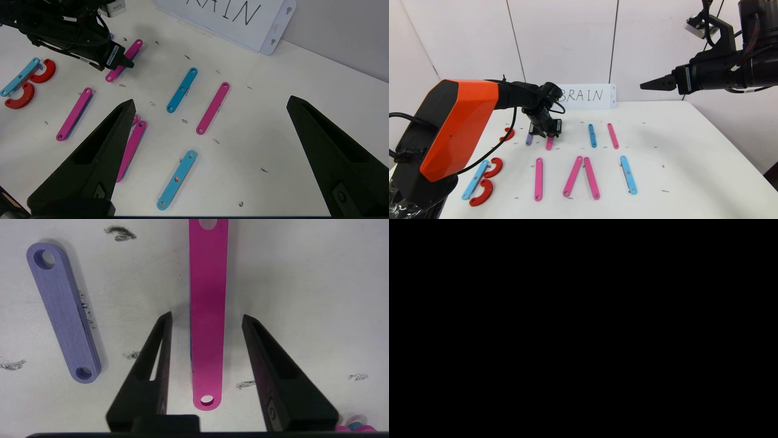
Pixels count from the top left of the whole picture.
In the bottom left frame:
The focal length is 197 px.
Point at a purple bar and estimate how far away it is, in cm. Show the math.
Position in the image: (62, 310)
Edge pixels: (42, 242), (94, 380)
Apparent size = √((94 − 42)² + (380 − 242)²) = 147 px
Real size ≈ 8.6 cm
Distance = focal length × real size / apparent size = 197 × 8.6 / 147 = 11.5 cm
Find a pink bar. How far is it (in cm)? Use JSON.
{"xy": [208, 310], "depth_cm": 11.2}
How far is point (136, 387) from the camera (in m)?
0.074
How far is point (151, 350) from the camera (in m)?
0.093
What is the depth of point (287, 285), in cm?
12.7
